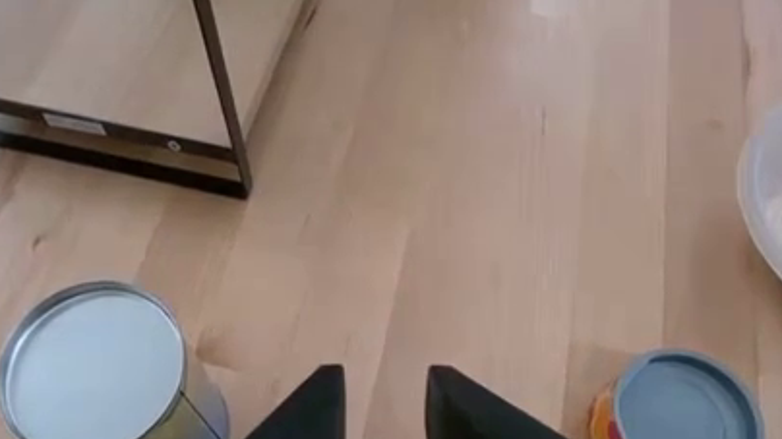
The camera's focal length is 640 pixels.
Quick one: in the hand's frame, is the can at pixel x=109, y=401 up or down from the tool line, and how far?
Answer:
5.6 cm down
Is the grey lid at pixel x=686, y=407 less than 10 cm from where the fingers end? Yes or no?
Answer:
no
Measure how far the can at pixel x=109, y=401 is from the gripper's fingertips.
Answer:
roughly 14.4 cm
